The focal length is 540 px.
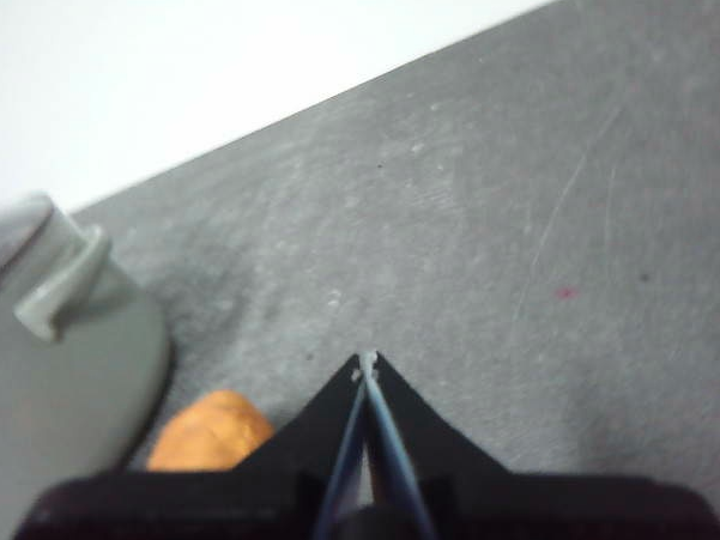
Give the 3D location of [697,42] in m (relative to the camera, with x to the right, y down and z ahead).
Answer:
(0.265, -0.179, 0.420)

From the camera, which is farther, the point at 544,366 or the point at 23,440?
the point at 23,440

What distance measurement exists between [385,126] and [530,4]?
270mm

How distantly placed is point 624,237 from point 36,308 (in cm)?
31.7

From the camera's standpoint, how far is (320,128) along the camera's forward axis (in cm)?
68.7

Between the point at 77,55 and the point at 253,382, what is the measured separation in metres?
0.660

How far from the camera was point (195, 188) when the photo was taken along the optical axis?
73.4 cm

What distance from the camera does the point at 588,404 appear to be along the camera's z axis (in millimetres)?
234

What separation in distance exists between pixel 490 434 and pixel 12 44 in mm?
861

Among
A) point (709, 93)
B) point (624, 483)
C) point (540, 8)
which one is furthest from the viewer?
point (540, 8)

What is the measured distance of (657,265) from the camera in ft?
0.895

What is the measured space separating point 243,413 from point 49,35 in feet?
2.445

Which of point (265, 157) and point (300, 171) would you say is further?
point (265, 157)

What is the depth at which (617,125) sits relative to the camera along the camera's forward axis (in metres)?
0.384

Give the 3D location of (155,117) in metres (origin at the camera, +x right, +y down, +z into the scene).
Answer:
(-0.313, -0.233, 0.831)

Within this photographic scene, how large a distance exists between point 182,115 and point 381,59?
1.034 feet

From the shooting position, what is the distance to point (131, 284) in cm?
38.4

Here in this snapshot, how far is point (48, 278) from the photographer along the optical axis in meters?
0.307

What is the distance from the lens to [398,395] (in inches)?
4.12

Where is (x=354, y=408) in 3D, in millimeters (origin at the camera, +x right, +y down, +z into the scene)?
(-1, 26, 103)

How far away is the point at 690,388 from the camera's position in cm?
21.8

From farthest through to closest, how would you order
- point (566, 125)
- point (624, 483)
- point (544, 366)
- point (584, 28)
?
point (584, 28) → point (566, 125) → point (544, 366) → point (624, 483)

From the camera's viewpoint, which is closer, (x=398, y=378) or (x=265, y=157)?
(x=398, y=378)
